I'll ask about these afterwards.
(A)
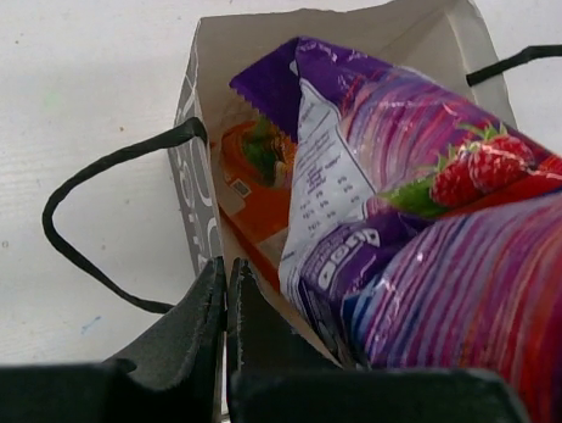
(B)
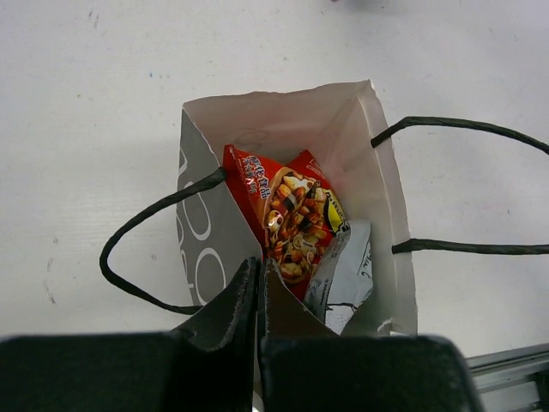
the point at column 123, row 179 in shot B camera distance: 0.341 m
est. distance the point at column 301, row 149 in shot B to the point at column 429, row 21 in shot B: 0.382 m
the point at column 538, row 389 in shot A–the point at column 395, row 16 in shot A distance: 0.154 m
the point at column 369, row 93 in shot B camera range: 0.181 m
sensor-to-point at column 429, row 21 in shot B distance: 0.463 m
